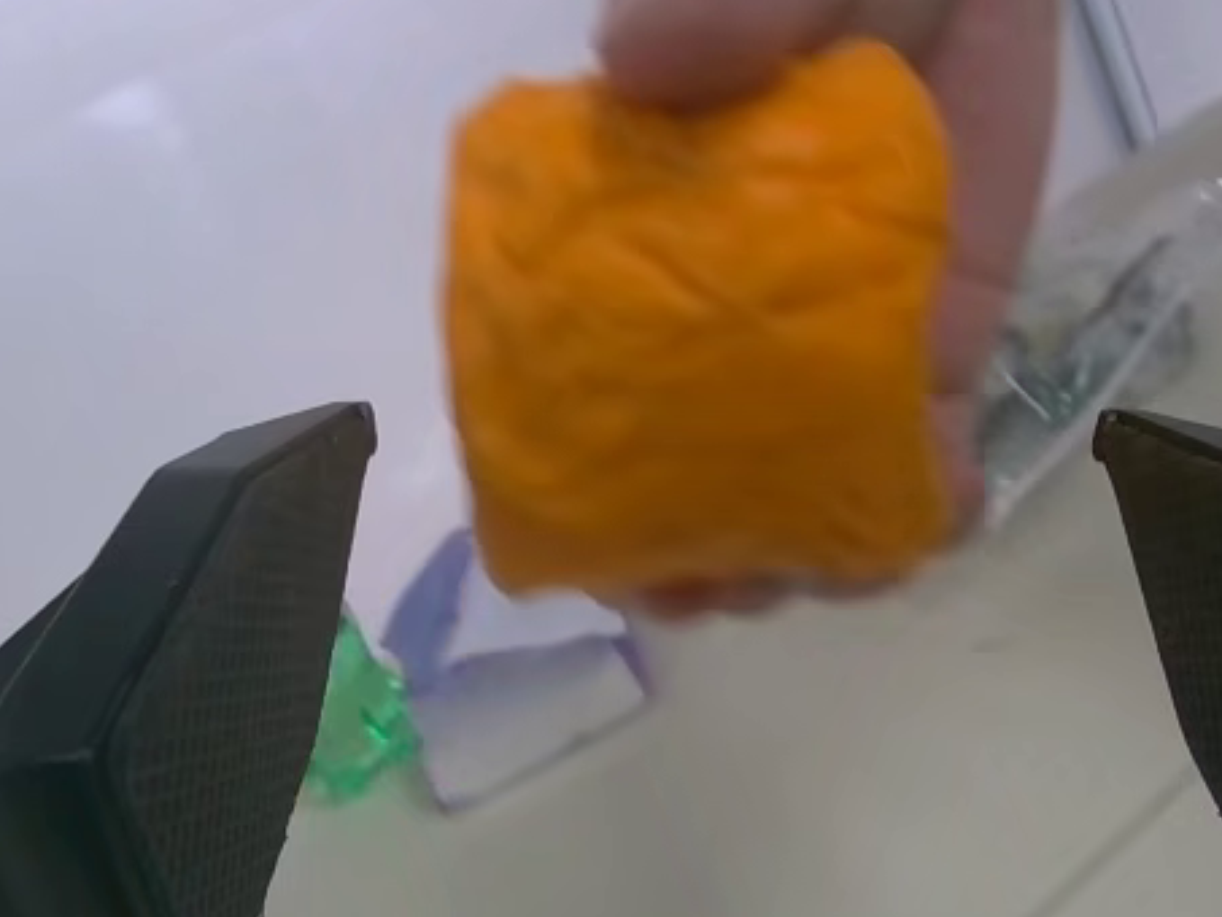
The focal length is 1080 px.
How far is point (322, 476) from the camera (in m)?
0.09
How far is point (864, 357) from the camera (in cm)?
10.1
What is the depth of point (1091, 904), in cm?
26.3
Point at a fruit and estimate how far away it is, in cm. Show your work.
Location: (700, 316)
Edges: (443, 346), (937, 302)
Size in pixels = √((937 - 443)² + (346 - 302)²) = 496 px
Actual size ≈ 5.0 cm
Distance from the camera = focal length × actual size / size in pixels = 1080 × 5.0 / 496 = 10.9 cm
